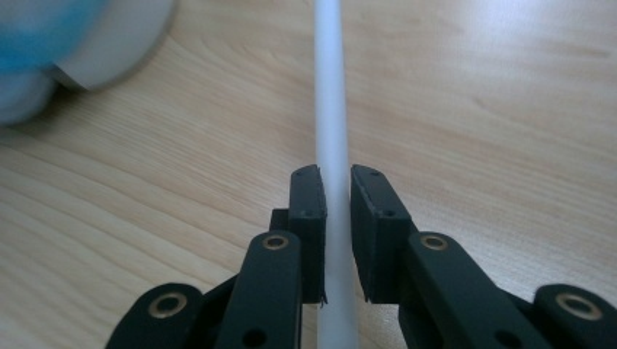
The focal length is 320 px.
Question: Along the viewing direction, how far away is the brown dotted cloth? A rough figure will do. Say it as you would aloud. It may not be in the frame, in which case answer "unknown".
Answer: unknown

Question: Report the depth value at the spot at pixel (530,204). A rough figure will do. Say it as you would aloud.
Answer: five inches

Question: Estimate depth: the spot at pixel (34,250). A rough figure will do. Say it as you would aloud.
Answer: six inches

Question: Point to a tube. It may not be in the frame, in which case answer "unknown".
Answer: (331,87)

